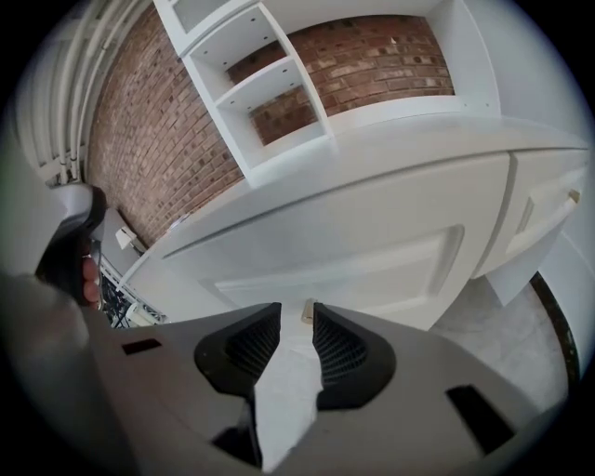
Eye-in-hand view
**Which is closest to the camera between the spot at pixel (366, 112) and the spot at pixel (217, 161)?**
spot at pixel (366, 112)

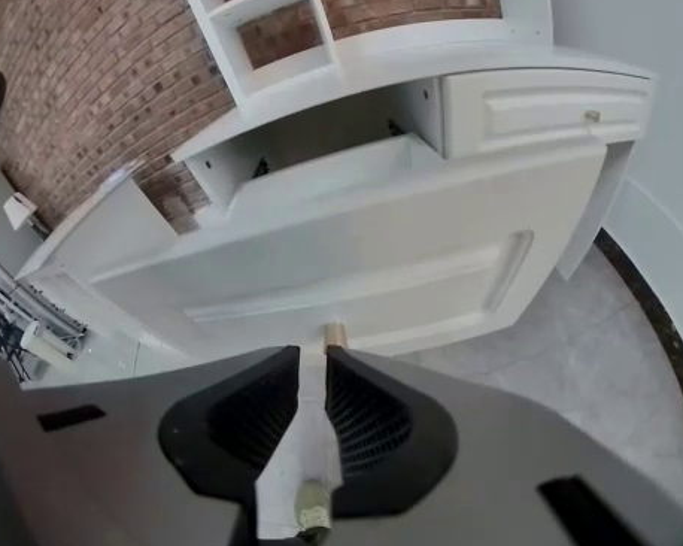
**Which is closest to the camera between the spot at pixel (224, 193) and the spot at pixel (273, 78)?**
spot at pixel (224, 193)

